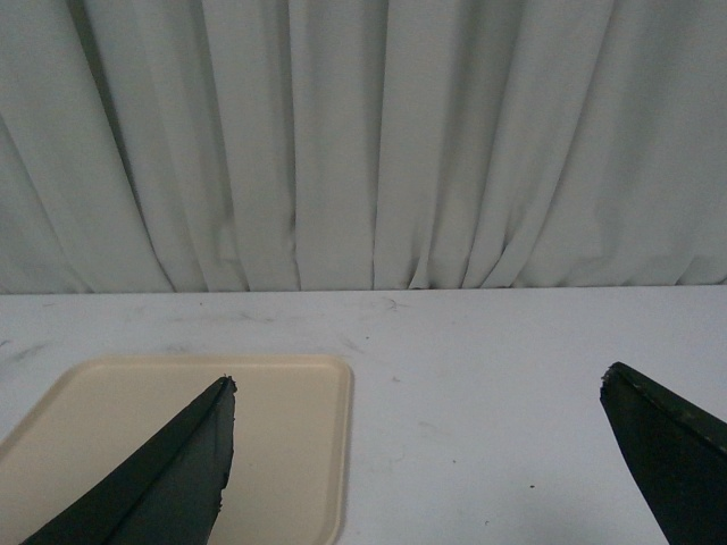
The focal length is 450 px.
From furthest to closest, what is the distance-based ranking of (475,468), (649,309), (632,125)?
1. (649,309)
2. (632,125)
3. (475,468)

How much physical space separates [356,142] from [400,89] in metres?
0.075

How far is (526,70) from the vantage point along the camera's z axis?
1.464ft

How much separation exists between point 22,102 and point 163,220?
18.3 cm

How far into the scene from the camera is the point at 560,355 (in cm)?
51.3

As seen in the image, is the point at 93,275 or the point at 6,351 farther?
the point at 93,275

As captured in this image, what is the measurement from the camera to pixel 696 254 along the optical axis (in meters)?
0.596

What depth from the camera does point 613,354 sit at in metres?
0.512

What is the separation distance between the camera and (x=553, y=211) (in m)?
0.550

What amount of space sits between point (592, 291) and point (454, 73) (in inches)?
14.25

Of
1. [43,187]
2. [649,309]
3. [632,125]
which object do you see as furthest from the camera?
[649,309]

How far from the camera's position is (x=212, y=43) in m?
0.434

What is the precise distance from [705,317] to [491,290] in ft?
0.873

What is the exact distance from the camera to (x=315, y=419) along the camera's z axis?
0.434 m

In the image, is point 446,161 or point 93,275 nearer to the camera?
point 446,161

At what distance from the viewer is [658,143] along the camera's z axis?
0.499 meters

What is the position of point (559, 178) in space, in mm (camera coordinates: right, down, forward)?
(226, -115, 522)

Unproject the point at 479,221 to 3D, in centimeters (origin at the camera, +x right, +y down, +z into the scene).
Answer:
(14.3, -6.9, 55.9)

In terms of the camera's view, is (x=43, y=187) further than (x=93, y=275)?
No

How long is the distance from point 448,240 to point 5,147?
53.2cm

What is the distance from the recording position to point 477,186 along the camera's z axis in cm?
53.9

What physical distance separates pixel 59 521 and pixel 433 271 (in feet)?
1.885

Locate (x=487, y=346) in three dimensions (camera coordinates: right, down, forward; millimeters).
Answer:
(145, 81, 530)
